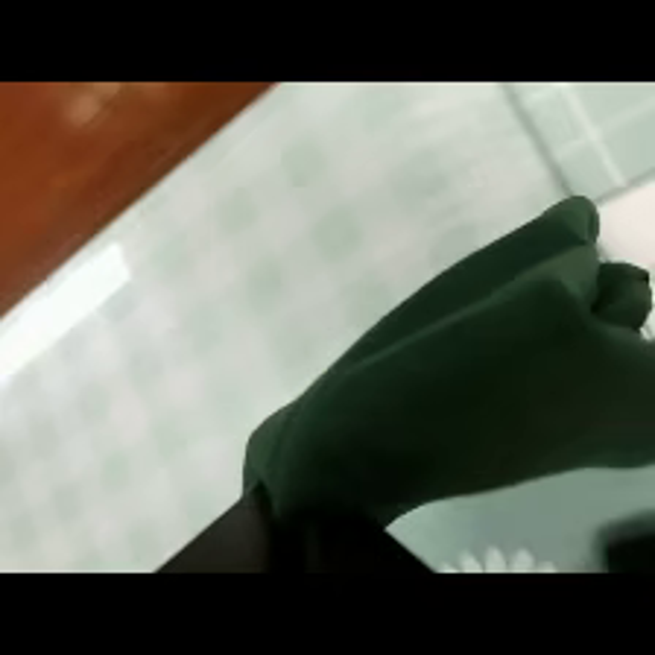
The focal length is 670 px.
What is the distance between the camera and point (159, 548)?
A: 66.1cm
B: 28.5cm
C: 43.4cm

A: 66.1cm

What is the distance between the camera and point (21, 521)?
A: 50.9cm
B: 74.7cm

B: 74.7cm

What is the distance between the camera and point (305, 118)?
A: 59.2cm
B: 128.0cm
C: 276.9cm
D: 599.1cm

A: 59.2cm

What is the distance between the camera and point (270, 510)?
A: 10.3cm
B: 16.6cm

B: 16.6cm

